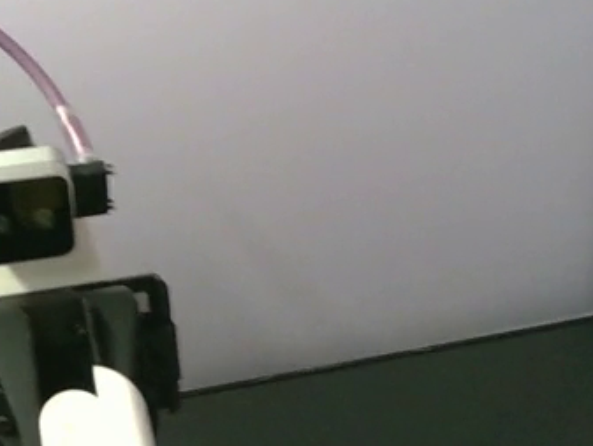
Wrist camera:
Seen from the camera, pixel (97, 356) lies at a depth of 28.5cm.
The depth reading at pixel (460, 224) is 94.9cm.
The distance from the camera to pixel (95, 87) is 73.4cm.
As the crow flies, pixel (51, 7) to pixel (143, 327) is 48.4cm.
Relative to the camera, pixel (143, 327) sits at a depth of 30.5cm.
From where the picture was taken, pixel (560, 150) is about 95.3cm away.
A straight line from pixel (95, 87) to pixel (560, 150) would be 54.1cm long.
